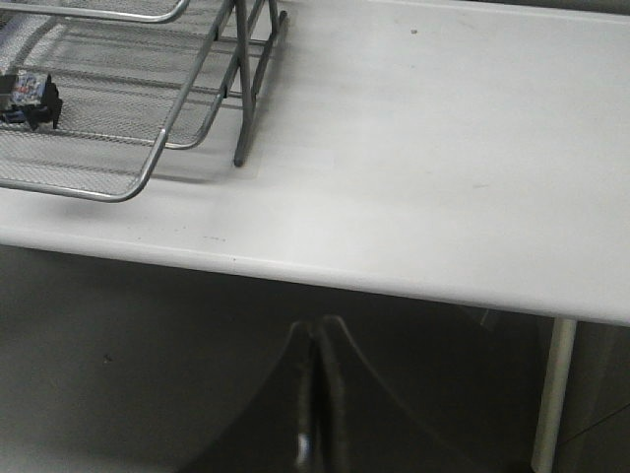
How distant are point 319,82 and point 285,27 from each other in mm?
121

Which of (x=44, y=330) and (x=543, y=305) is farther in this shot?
(x=44, y=330)

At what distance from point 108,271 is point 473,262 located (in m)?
0.941

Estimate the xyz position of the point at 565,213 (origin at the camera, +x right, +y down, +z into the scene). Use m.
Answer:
(0.243, -0.011, 0.469)

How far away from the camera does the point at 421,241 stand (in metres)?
0.446

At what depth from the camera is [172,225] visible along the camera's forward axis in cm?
45.3

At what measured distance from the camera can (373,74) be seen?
59.4 cm

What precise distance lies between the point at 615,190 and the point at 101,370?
0.989 m

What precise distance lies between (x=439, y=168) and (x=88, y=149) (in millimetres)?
366

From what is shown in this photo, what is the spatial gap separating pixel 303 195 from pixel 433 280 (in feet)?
0.486

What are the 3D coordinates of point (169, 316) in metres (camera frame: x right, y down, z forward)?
(-0.322, 0.207, 1.101)

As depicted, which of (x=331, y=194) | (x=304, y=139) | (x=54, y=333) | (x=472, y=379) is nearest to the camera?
(x=331, y=194)

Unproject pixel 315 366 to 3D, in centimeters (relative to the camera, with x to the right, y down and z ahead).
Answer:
(0.1, 2.6, 9.0)

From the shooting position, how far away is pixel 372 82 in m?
0.585

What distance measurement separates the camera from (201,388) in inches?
40.15

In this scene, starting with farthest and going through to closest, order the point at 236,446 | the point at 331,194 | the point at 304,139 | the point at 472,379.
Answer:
the point at 472,379 → the point at 304,139 → the point at 331,194 → the point at 236,446

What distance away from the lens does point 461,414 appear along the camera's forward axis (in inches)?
38.56

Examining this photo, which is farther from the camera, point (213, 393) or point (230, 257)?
point (213, 393)

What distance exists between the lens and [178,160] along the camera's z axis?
0.502 metres

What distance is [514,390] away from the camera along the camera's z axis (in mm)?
1001

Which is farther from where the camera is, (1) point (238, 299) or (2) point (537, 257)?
(1) point (238, 299)

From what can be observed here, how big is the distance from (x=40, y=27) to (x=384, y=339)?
31.46 inches

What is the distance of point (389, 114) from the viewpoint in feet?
1.805
